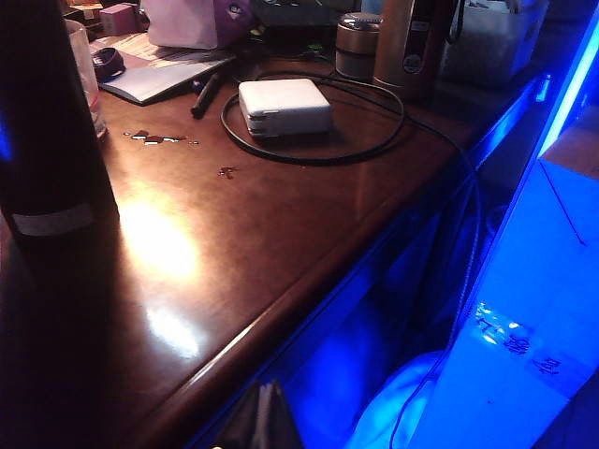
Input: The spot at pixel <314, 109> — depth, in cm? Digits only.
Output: 39.8
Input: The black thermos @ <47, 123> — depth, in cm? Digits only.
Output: 23.0
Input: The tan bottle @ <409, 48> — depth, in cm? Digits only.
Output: 45.6
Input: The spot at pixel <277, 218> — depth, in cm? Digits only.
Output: 30.8
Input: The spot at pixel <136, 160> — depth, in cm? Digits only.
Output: 36.0
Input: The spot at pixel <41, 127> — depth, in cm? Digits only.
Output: 22.9
